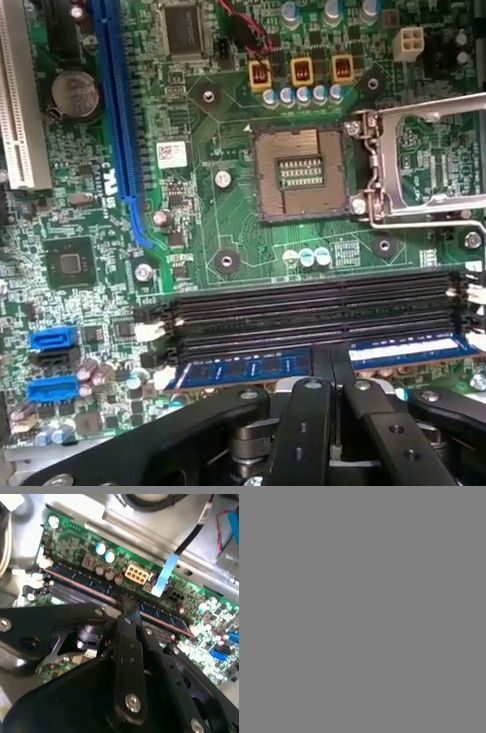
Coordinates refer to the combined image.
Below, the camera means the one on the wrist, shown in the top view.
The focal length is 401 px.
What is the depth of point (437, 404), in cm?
10.6
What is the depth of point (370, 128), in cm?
18.1
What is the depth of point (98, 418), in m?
0.192
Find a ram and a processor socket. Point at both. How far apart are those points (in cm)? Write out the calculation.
Ram: pixel (249, 367), depth: about 17.6 cm
Processor socket: pixel (300, 173), depth: about 18.5 cm
Difference in the image plane: about 8.9 cm
Depth difference = 18.5 - 17.6 = 0.9 cm
Straight-line distance = sqrt(difference in the image plane^2 + depth difference^2) = sqrt(8.9^2 + 0.9^2) = 8.9 cm
